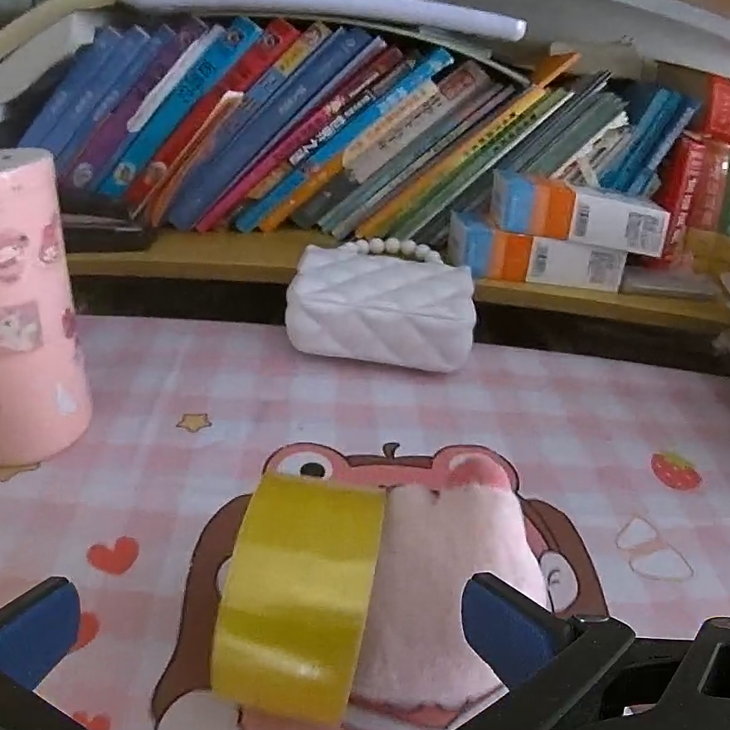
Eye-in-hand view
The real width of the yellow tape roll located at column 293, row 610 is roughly 0.042 m.
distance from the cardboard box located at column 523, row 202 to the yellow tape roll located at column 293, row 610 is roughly 0.383 m
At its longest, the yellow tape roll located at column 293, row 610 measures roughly 0.078 m.
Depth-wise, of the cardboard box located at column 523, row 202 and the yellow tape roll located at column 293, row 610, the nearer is the yellow tape roll.
